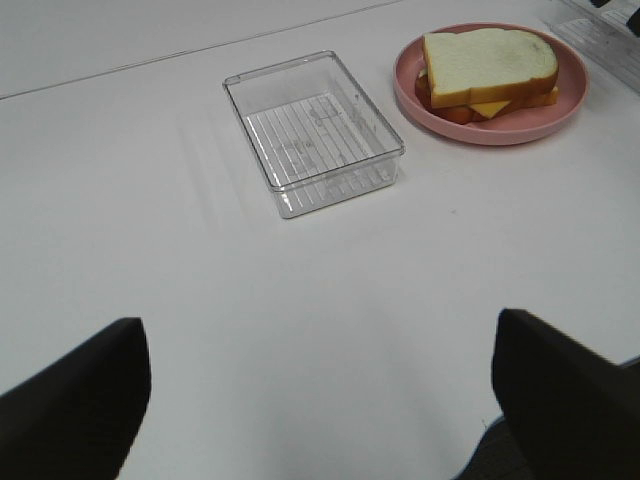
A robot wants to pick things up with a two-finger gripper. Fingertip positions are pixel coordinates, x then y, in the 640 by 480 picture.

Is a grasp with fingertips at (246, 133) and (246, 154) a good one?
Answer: No

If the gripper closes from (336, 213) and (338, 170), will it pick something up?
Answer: Yes

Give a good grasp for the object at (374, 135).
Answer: [[227, 157], [268, 139]]

